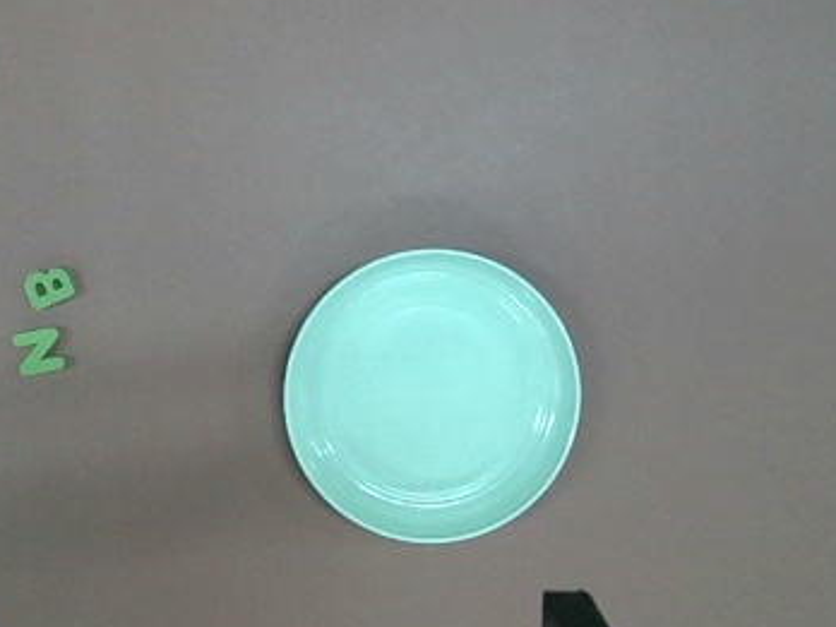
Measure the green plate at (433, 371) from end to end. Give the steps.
Physical span ≈ 19.8 cm
Opposite edges: (284, 396), (580, 396)
Span in the image = 580 − 284 = 296 px
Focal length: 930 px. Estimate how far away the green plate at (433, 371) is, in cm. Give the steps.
Depth = focal length × physical span ÷ span in the image = 930 × 19.8 ÷ 296 = 62.2 cm
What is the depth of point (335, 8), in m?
0.629
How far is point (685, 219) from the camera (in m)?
0.640
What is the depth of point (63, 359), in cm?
63.8
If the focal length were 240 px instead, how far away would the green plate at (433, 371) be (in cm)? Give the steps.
Depth = focal length × physical span ÷ span in the image = 240 × 19.8 ÷ 296 = 16.1 cm
